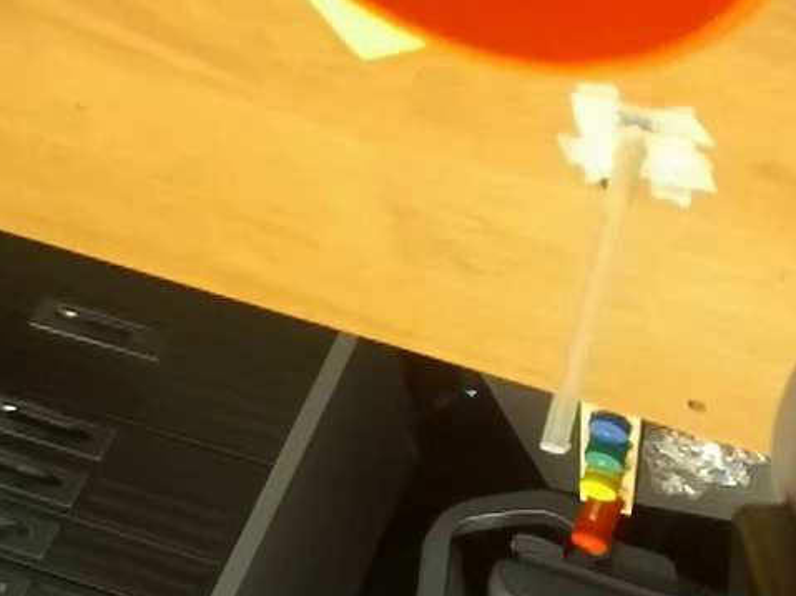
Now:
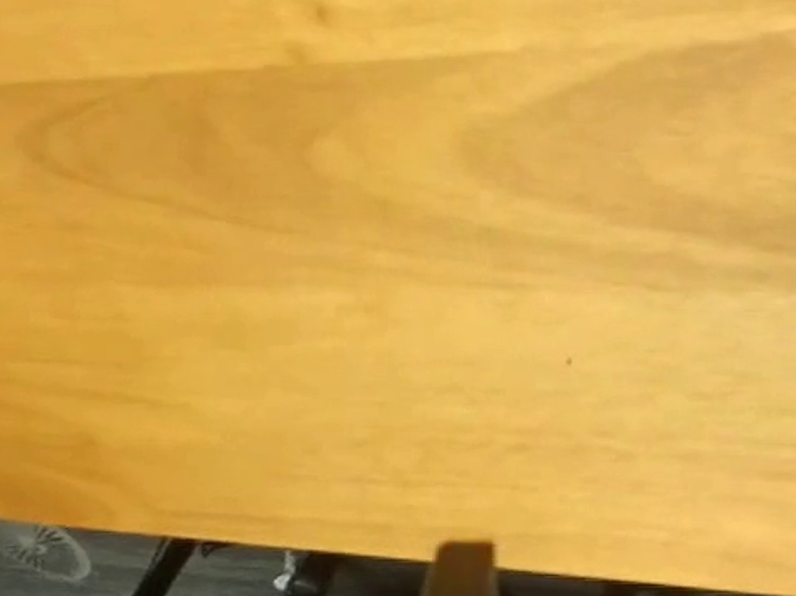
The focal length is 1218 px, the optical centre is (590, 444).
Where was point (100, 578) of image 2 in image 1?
out of view
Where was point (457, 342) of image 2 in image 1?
out of view
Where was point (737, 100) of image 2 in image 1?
out of view
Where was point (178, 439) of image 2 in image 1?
out of view
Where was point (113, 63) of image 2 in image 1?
out of view
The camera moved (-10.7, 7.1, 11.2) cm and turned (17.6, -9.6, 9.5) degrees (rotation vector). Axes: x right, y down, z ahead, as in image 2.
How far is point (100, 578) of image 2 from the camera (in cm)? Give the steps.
In image 1: out of view, so can't triangulate
Estimated depth ≈ 219.4 cm
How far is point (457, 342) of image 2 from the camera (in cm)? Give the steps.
In image 1: out of view, so can't triangulate
Estimated depth ≈ 37.9 cm
